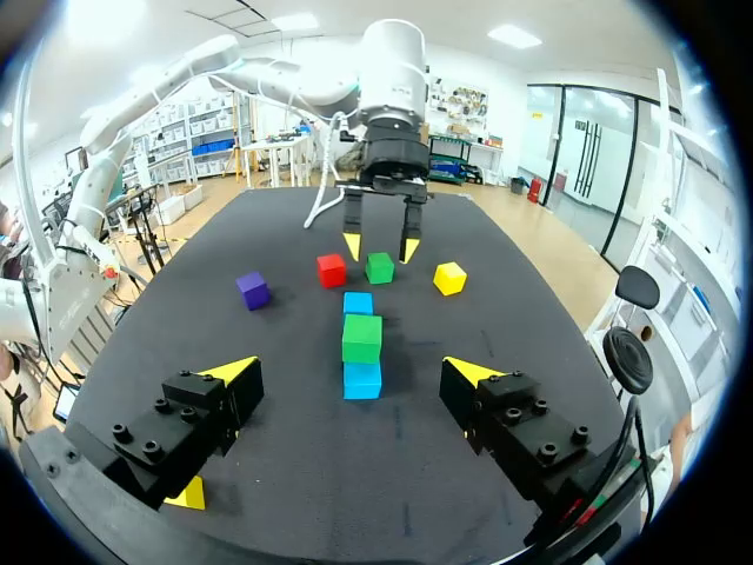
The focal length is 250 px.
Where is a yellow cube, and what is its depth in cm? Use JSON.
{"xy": [451, 277], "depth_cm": 30.6}
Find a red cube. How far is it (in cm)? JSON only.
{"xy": [331, 265], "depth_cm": 31.4}
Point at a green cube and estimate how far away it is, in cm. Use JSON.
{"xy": [361, 332], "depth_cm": 19.0}
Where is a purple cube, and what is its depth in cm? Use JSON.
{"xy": [254, 291], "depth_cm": 27.3}
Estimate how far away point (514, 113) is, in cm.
326.9
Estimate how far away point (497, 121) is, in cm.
344.8
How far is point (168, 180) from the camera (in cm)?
353.9
